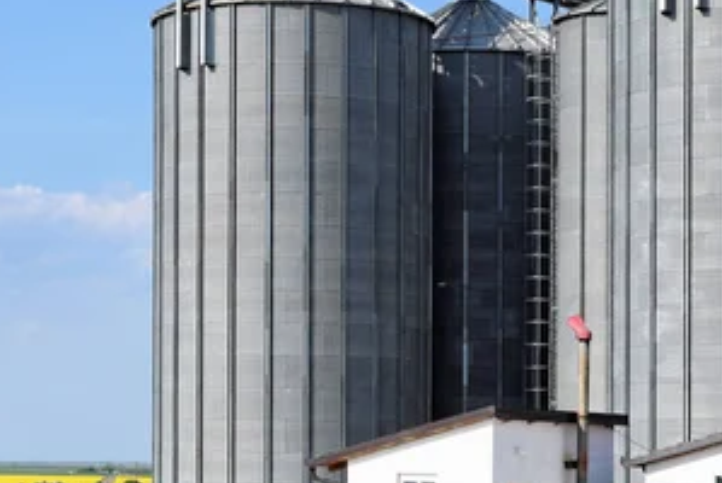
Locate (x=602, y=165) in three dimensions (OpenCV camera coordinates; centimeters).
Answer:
(666, -210, 5904)

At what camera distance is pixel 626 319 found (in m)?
56.0

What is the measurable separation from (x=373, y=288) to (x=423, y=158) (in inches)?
189

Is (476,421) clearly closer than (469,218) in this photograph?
Yes

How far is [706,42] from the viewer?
54.1m

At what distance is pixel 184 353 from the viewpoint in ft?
202

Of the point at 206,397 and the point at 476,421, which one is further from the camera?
the point at 206,397

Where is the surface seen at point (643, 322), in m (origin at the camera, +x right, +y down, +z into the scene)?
(7.28, 2.08, 55.30)

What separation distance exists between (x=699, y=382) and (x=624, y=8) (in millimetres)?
10166

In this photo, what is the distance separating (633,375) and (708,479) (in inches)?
289

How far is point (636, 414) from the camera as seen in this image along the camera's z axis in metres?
55.3

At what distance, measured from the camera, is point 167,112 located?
207 feet

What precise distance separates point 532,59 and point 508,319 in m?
8.60

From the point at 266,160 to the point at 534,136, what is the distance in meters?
12.1

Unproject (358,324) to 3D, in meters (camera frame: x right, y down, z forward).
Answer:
(-0.07, 2.38, 61.39)

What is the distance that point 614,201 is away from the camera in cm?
5691

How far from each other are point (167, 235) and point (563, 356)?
12.0 metres

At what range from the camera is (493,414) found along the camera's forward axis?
48329 mm

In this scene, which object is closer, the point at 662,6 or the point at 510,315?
the point at 662,6

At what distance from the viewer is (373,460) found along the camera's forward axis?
50.9 m

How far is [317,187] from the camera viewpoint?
61.0 m
